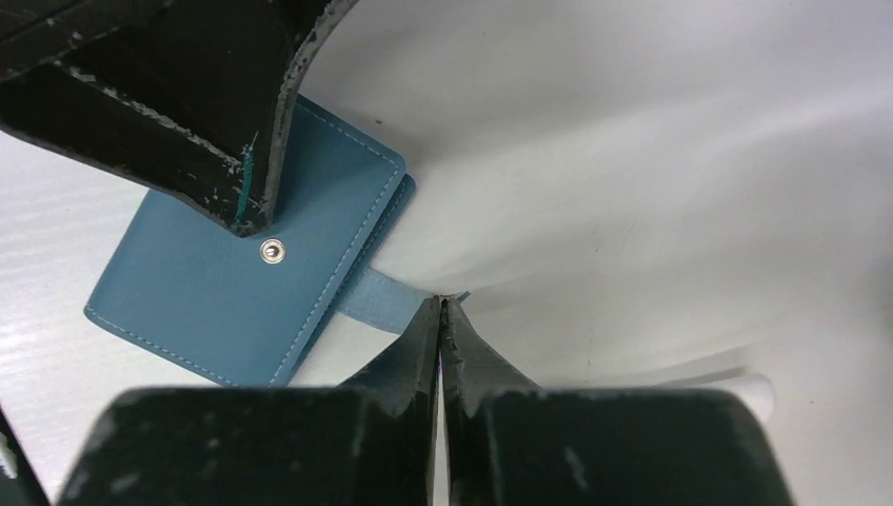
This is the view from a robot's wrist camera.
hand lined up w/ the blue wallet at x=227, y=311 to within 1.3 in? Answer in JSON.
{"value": false}
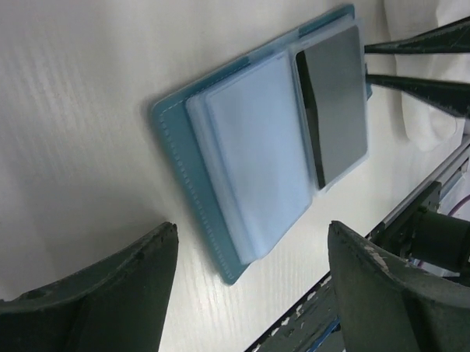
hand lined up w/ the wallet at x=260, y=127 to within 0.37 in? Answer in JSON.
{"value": false}
